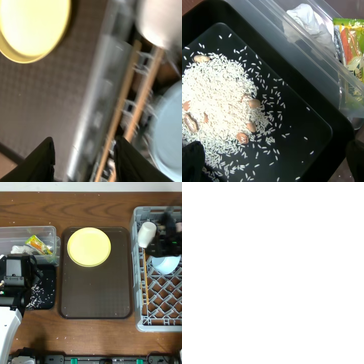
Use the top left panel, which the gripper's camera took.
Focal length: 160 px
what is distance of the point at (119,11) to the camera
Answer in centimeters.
approx. 15.1cm
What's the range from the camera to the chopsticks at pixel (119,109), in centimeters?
approx. 23.4cm
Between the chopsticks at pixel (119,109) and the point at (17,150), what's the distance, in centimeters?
approx. 26.0cm
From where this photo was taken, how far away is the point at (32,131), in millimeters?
approx. 330mm
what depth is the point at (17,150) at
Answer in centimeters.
approx. 35.5cm
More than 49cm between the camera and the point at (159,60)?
no
